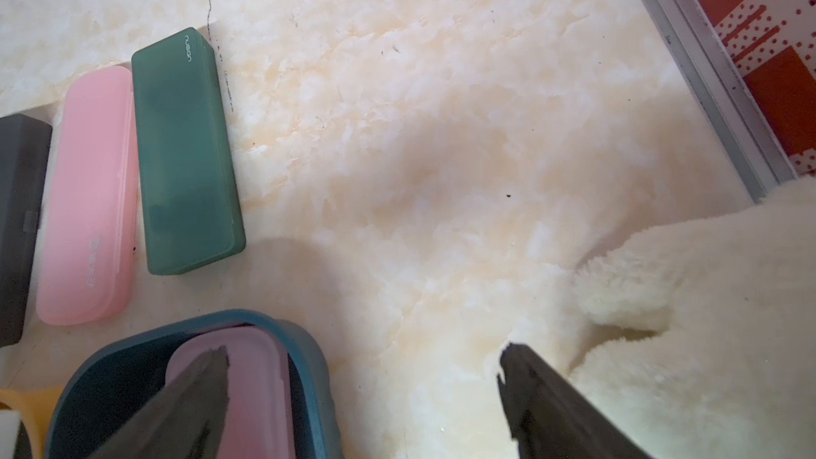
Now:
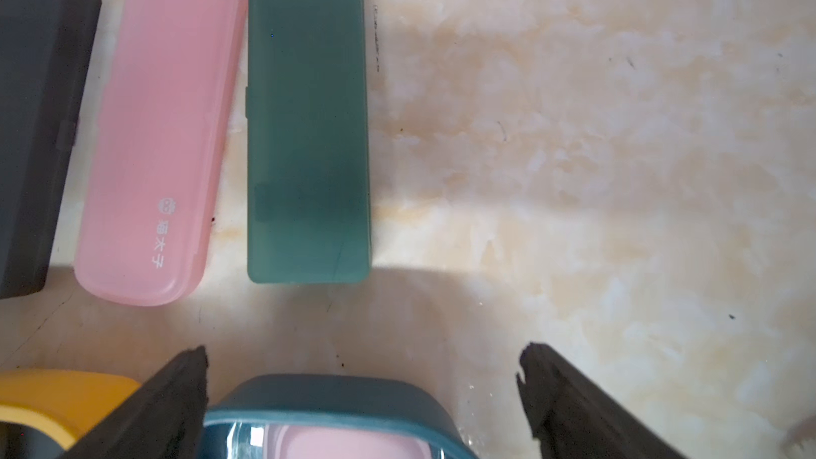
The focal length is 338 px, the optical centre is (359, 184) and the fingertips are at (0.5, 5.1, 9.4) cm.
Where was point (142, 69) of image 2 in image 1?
[75, 159]
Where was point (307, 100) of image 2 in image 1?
[177, 142]
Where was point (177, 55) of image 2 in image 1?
[95, 143]
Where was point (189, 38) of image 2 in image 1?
[102, 130]
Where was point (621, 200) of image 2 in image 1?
[410, 140]
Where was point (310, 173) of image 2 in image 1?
[185, 188]
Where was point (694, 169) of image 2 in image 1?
[455, 102]
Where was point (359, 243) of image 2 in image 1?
[223, 224]
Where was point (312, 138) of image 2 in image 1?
[183, 164]
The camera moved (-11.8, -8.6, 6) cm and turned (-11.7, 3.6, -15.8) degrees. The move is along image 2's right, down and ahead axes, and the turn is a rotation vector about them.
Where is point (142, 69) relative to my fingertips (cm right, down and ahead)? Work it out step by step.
In image 1: (75, 159)
Lens distortion: small
With the camera's turn undone = (75, 159) rotated by (11.7, -3.6, 15.8) degrees = (47, -6)
Disparity in x = 47 − 142 = -95 px
Pixels from centre = 47 − 359 = -312 px
Depth = (focal length × move right − pixels from centre × move ahead) ÷ disparity = (338 × (-11.8) − (-312) × 6) ÷ (-95) = (-3988.4 − (-1872)) ÷ (-95) = -2116.4 ÷ (-95) = 22.3 cm
Right of the camera ≈ -14.3 cm
Down from the camera ≈ -7.1 cm
From the fingertips = (right, down, depth) − fingertips = (-14.3, -7.1, 22.3) − (0.5, 5.1, 9.4) = (-14.8, -12.2, 12.9) cm
Would closing now pinch that exact spot? no
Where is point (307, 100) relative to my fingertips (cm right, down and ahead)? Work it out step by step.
In image 1: (177, 142)
Lens distortion: small
With the camera's turn undone = (177, 142) rotated by (11.7, -3.6, 15.8) degrees = (166, 9)
Disparity in x = 166 − 307 = -141 px
Pixels from centre = 166 − 359 = -193 px
Depth = (focal length × move right − pixels from centre × move ahead) ÷ disparity = (338 × (-11.8) − (-193) × 6) ÷ (-141) = (-3988.4 − (-1158)) ÷ (-141) = -2830.4 ÷ (-141) = 20.1 cm
Right of the camera ≈ -3.1 cm
Down from the camera ≈ -4.7 cm
From the fingertips = (right, down, depth) − fingertips = (-3.1, -4.7, 20.1) − (0.5, 5.1, 9.4) = (-3.6, -9.8, 10.7) cm
Would closing now pinch that exact spot? no
